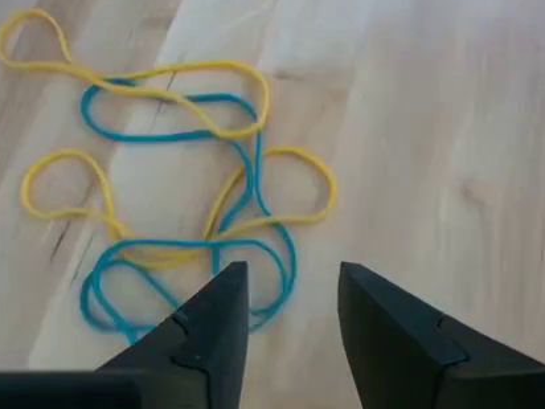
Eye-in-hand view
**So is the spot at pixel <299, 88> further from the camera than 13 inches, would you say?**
No.

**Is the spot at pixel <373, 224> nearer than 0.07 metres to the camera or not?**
No.

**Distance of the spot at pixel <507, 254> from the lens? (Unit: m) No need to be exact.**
It's 0.16 metres away.

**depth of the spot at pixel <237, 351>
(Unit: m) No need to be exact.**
Somewhere near 0.08 metres.

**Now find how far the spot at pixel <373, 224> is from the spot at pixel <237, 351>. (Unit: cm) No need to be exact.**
The distance is about 9 centimetres.

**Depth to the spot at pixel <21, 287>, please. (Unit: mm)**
Maybe 165 millimetres.

